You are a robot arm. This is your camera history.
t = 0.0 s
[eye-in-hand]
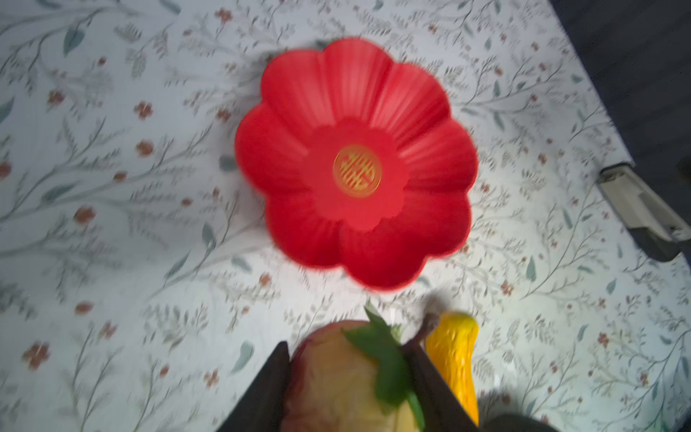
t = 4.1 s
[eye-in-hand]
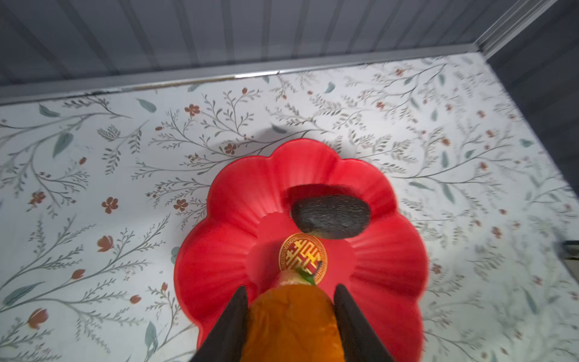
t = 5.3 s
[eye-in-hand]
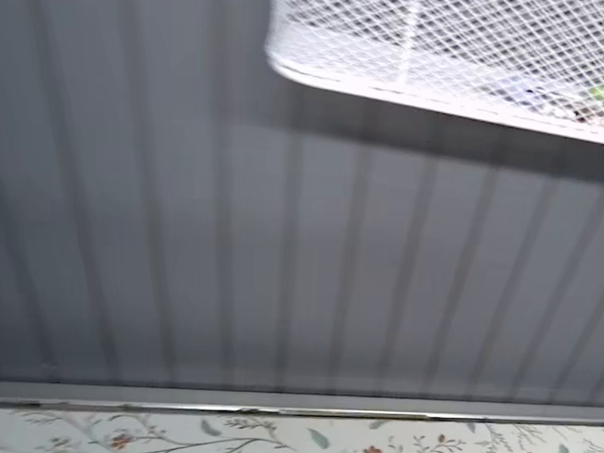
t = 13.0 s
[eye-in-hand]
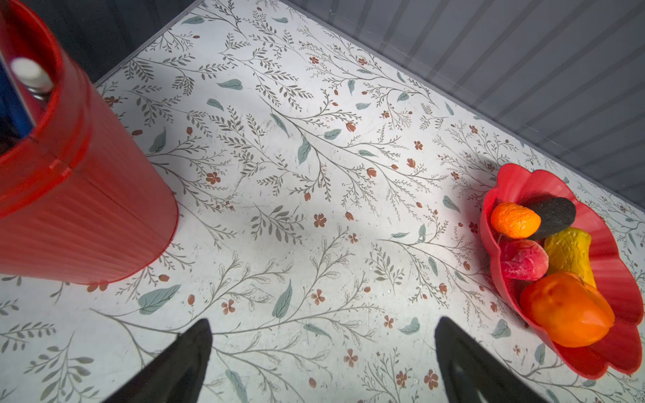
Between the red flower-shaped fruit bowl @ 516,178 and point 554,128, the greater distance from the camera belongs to point 554,128.
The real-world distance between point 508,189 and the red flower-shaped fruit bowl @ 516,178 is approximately 1.9cm.
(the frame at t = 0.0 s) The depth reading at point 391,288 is 21.9cm.
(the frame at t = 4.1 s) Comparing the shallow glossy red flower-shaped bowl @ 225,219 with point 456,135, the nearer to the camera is the shallow glossy red flower-shaped bowl @ 225,219.
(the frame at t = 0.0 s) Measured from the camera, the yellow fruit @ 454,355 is 23.0cm away.
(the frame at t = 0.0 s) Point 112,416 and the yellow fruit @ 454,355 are 29.2cm apart.
